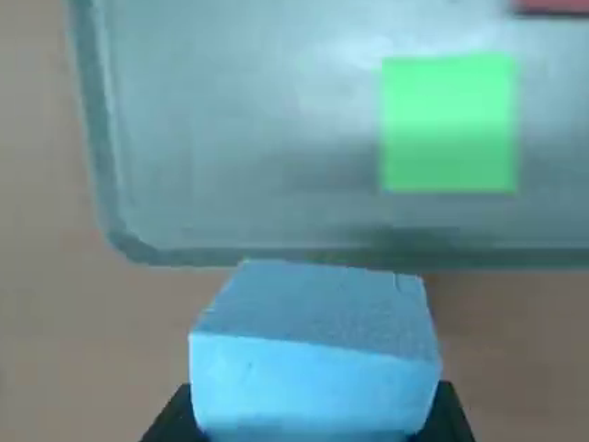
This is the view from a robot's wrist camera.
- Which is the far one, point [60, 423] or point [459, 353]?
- Point [60, 423]
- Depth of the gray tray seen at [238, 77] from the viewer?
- 32.6cm
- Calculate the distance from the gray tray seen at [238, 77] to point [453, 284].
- 17.9cm
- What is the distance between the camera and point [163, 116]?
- 34.3cm
